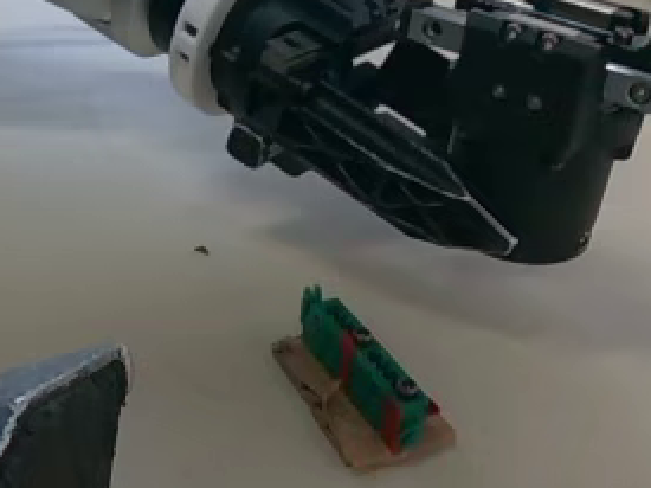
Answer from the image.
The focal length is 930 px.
Question: Judging from the image, how far is the spot at x=619, y=363 from the spot at x=389, y=292? (in millimeters) A rough figure will do.
Answer: 70

Question: Is the spot at x=410, y=81 nearer to the camera than the spot at x=571, y=136, or the other way round?
Answer: spot at x=571, y=136

Question: How far is the spot at x=31, y=122 from me, looking through this camera? (in millimeters) A rough figure will do.
Answer: 330

Question: Please estimate how far the spot at x=410, y=81 lies from the spot at x=590, y=401. (in millimeters) A rough figure will do.
Answer: 108

Question: Find out if the spot at x=590, y=401 is farther than 500 mm from the camera
Answer: No

